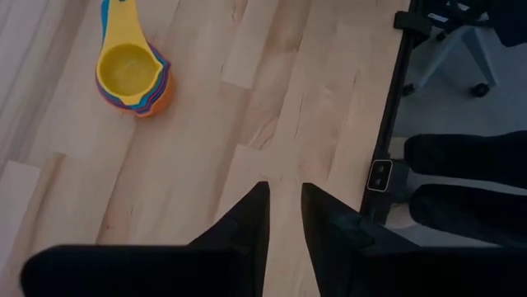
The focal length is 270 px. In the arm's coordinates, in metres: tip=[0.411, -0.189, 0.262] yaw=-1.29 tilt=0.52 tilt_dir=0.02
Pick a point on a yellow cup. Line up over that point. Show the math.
Yellow cup: pixel (134, 74)
Where the gripper would land: (244, 194)
Error right in the image ≈ -0.138 m
Error up in the image ≈ 0.141 m
Image right, in the arm's axes = (cos(yaw), sin(yaw)) = (cos(-1.29), sin(-1.29)) = (0.277, -0.961)
Image up, in the arm's axes = (-sin(yaw), cos(yaw)) = (0.961, 0.277)
Move = error right * image right + error up * image up = -0.138 * (0.277, -0.961) + 0.141 * (0.961, 0.277) = (0.097, 0.172) m
New position = tip + move = (0.411, -0.189) + (0.097, 0.172) = (0.508, -0.017) m
Distance to move = sqrt(0.097^2 + 0.172^2) = 0.197 m
Lined up before the move (within 0.02 m)? 0.197 >= 0.02, so no
